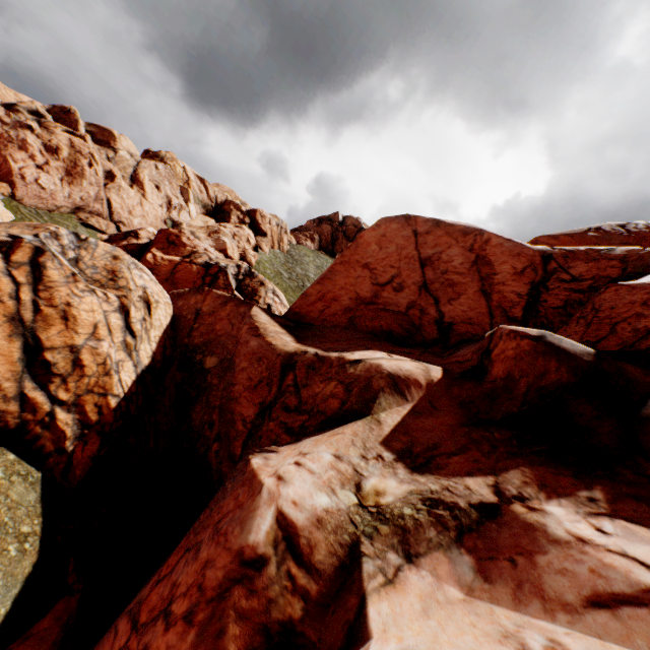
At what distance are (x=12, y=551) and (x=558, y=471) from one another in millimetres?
13664

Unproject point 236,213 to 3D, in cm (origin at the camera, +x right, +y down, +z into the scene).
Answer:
(-1382, -1729, 5053)

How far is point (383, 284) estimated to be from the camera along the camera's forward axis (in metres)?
22.5

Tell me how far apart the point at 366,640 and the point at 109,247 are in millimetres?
16998

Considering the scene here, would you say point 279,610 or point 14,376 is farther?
point 14,376

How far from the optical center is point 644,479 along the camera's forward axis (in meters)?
6.99

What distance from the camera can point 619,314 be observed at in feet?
41.1

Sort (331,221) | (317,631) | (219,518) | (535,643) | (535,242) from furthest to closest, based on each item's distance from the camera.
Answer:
1. (331,221)
2. (535,242)
3. (219,518)
4. (317,631)
5. (535,643)

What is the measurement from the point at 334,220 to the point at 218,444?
69726 mm

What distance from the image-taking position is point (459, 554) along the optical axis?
19.7 feet

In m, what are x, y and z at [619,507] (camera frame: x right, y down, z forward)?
(5.92, 3.67, 6.55)

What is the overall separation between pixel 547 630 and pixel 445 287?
18214mm

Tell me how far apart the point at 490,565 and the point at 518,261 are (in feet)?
56.4

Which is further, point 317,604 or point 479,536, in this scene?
point 479,536

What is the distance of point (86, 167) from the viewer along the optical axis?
23453 millimetres

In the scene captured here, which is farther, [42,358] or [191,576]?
[42,358]

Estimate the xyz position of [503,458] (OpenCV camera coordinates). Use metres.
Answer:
(4.49, 3.37, 8.20)

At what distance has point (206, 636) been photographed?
4.98m

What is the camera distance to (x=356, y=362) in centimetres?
1206

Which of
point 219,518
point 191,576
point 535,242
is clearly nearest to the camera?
point 191,576

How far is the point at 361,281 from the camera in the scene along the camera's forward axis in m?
23.0

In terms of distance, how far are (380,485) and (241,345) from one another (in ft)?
29.9

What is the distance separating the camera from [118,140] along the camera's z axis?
93.4 ft
